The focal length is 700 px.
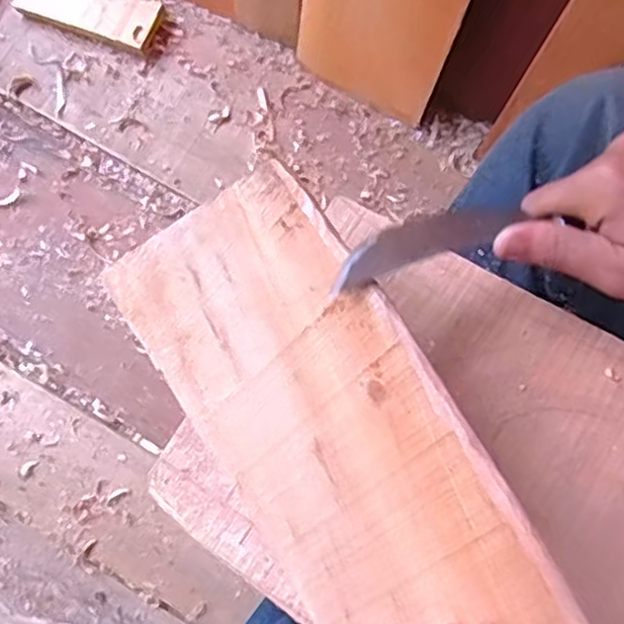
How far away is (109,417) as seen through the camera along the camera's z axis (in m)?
0.53

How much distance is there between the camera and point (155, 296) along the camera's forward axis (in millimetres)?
356

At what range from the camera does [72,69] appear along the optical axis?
58.0cm

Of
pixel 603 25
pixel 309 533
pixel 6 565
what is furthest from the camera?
pixel 6 565

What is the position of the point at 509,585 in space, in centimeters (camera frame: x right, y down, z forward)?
(7.7, 10.7, 27.6)

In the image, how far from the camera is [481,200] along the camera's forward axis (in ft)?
1.39

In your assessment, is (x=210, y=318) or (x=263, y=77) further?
(x=263, y=77)

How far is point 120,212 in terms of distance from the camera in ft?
1.84

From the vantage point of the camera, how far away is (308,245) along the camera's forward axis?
1.009ft

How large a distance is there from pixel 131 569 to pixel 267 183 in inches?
12.83

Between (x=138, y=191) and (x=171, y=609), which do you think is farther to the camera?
(x=138, y=191)

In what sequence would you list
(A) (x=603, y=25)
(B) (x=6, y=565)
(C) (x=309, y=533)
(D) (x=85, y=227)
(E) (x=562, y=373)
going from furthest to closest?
1. (D) (x=85, y=227)
2. (B) (x=6, y=565)
3. (A) (x=603, y=25)
4. (E) (x=562, y=373)
5. (C) (x=309, y=533)

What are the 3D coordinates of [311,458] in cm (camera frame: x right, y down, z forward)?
(0.0, 6.6, 31.7)

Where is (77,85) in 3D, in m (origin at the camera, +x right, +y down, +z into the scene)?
(-0.195, -0.189, 0.580)

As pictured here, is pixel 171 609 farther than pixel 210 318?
Yes

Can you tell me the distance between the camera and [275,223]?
1.032 feet

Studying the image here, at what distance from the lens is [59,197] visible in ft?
1.85

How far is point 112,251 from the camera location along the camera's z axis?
1.824ft

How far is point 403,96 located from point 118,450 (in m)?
0.35

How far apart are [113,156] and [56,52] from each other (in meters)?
0.11

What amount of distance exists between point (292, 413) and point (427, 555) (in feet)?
0.28

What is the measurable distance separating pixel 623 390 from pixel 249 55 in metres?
0.41

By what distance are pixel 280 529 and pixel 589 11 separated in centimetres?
33.3
